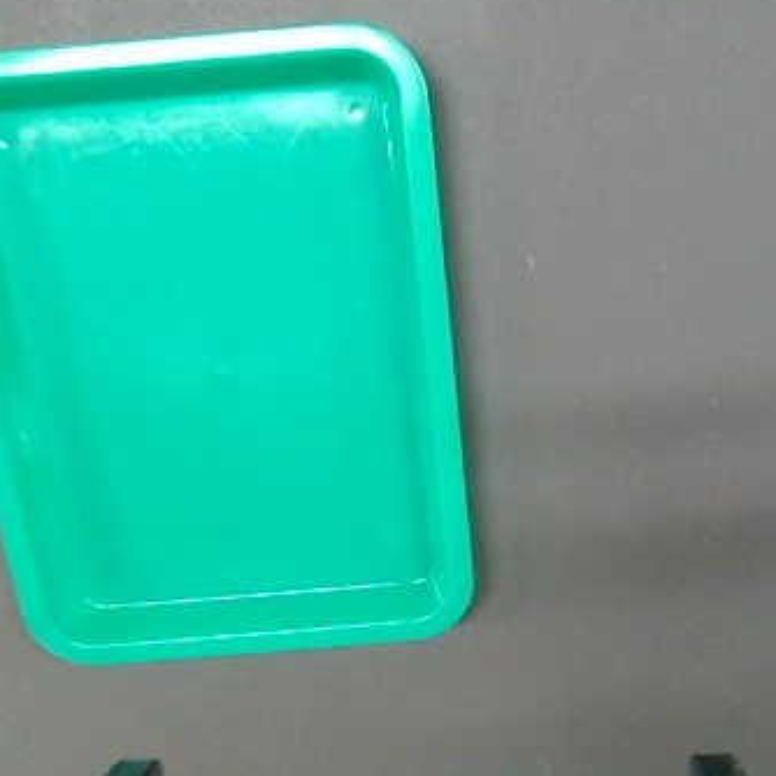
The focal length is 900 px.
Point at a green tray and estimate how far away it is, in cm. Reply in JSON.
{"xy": [191, 340], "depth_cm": 50.3}
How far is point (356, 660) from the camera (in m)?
0.569
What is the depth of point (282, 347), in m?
0.506
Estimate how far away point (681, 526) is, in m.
0.544
